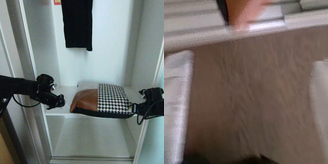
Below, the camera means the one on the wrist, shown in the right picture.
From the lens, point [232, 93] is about 89.0 centimeters away.
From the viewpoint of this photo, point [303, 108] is 103.4 centimeters away.
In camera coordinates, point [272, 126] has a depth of 96.1 centimeters.
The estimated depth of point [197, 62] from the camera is 84.2 centimeters.
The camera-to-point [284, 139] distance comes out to 97.9 centimeters.
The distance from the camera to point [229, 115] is 88.2 centimeters.
